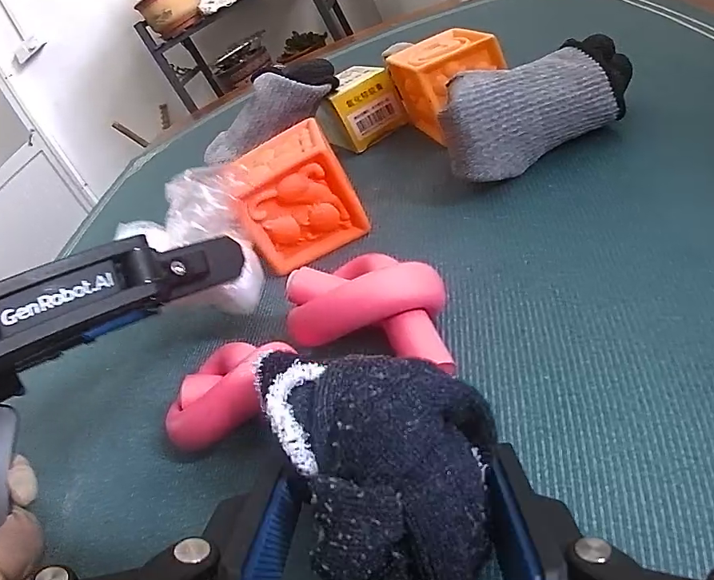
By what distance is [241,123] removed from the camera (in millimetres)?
289

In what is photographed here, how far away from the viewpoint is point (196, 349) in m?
0.238

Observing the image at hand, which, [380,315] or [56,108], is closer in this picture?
[380,315]

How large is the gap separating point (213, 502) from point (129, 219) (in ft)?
1.334

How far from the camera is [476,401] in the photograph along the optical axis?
0.102 meters

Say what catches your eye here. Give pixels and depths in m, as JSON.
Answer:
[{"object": "small yellow box", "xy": [368, 108], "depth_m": 0.306}, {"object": "balled dark navy sock", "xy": [400, 489], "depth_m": 0.088}]

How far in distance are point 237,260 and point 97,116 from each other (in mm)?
2196

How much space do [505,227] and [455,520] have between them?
142mm

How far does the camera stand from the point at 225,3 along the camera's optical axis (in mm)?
1337

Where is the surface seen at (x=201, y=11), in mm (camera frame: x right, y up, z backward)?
(-516, 917, -1368)

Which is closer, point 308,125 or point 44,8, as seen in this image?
point 308,125

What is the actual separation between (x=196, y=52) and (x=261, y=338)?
1.841 m

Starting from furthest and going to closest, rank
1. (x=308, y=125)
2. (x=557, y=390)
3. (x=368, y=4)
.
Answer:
(x=368, y=4) → (x=308, y=125) → (x=557, y=390)

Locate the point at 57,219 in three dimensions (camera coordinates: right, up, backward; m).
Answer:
(-1.577, 0.399, -2.230)

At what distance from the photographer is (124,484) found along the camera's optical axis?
19.0 cm

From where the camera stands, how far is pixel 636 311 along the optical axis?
0.463 feet

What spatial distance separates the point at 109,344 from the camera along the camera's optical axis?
11.48 inches

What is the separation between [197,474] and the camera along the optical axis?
0.175m
